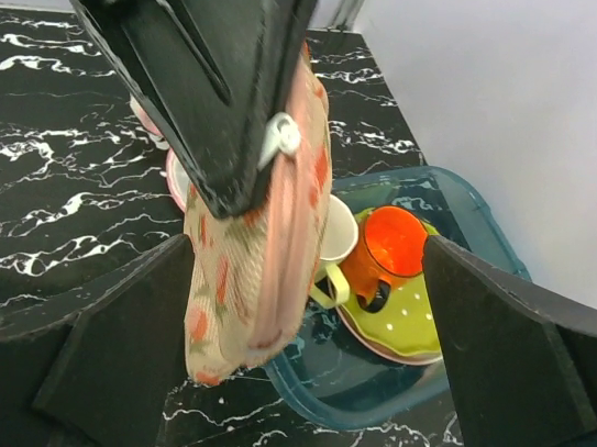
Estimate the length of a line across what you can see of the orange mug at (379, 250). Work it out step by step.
Real size: about 7.4 cm
Edges: (359, 227), (405, 280)
Size in the image = sqrt((405 - 359)^2 + (280 - 227)^2) = 70 px
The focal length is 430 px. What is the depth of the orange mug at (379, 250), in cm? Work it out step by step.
Depth = focal length * real size / size in the image = 430 * 7.4 / 70 = 45.5 cm
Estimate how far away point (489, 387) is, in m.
0.09
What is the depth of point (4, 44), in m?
0.55
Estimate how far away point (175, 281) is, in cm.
12.8
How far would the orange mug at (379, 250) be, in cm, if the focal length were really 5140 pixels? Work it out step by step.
Depth = focal length * real size / size in the image = 5140 * 7.4 / 70 = 543.4 cm
